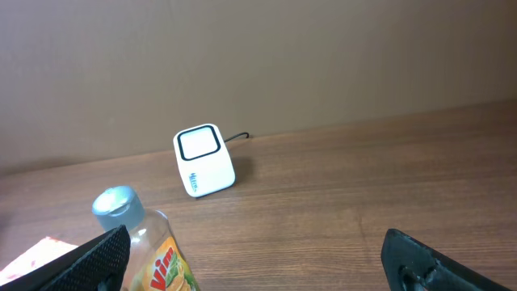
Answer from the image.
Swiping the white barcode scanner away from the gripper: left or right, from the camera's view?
left
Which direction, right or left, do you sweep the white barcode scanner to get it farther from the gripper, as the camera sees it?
left
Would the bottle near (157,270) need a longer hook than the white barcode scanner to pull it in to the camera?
no
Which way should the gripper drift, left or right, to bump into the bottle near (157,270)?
left
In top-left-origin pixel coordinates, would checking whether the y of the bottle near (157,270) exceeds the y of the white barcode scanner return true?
yes
